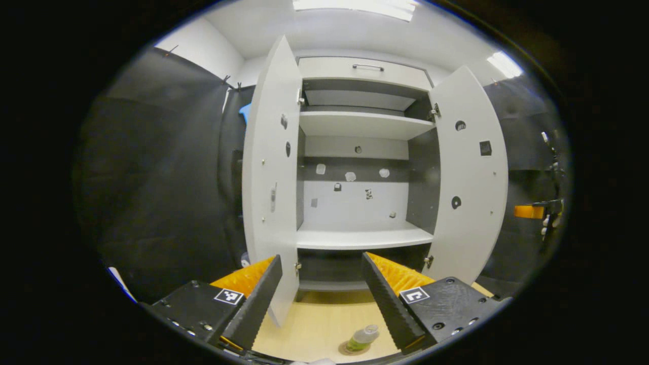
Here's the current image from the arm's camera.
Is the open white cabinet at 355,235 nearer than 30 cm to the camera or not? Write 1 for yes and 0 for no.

0

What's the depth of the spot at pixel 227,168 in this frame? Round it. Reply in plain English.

Relative to the camera, the spot at pixel 227,168 sits at a depth of 91 cm.

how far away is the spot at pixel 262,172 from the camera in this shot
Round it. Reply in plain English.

In camera coordinates, the spot at pixel 262,172 has a depth of 22 cm.

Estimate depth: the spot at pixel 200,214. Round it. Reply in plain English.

The distance between the lens and the spot at pixel 200,214 is 73 cm.

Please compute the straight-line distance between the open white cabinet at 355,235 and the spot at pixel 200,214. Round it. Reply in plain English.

Taking depth into account, the open white cabinet at 355,235 and the spot at pixel 200,214 are 85 cm apart.

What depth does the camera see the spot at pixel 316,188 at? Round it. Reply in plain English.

In this image, the depth of the spot at pixel 316,188 is roughly 69 cm.

